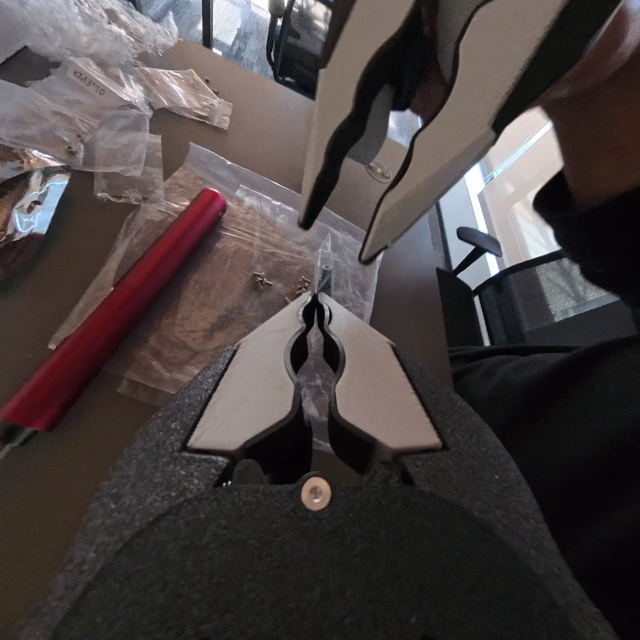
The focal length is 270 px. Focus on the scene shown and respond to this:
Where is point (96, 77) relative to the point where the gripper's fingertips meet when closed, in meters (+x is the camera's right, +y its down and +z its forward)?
(-0.158, -0.157, 0.037)

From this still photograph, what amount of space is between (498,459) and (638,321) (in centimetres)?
123.5

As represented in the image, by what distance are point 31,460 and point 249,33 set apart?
3.418m

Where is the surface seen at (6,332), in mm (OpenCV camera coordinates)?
(-150, 6, 128)

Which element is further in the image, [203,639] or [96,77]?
[96,77]

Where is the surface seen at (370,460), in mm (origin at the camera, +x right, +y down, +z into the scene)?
(13, 36, 69)

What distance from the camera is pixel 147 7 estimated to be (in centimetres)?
192.3

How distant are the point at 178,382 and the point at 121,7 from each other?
31.9cm

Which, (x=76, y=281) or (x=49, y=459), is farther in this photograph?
(x=76, y=281)

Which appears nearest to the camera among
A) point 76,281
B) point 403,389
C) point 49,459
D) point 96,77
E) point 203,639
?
point 203,639

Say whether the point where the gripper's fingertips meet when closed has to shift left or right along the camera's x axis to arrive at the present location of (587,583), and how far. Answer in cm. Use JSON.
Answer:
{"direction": "right", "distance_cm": 12.6}

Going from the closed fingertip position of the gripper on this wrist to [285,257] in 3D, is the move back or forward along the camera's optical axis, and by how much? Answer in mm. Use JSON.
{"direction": "forward", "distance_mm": 53}

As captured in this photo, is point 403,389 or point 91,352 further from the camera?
point 91,352

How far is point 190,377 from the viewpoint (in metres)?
0.148

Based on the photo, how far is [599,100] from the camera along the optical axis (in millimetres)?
148

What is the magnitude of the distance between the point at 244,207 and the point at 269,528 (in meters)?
0.211

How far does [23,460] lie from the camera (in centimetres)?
11.4

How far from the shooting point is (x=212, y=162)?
0.211 metres

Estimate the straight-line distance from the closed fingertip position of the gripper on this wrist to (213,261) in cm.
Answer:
8.3

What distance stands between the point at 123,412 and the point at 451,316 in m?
1.270

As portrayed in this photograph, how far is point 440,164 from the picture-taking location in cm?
9.9

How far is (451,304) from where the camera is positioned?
1229 millimetres

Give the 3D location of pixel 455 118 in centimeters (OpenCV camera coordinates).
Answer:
(4.8, -7.1, 9.5)

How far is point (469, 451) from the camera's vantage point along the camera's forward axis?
0.063m

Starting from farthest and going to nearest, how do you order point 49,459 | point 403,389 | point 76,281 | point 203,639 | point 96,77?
point 96,77 > point 76,281 > point 49,459 > point 403,389 > point 203,639

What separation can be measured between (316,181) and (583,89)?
0.153m

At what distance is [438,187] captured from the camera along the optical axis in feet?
0.340
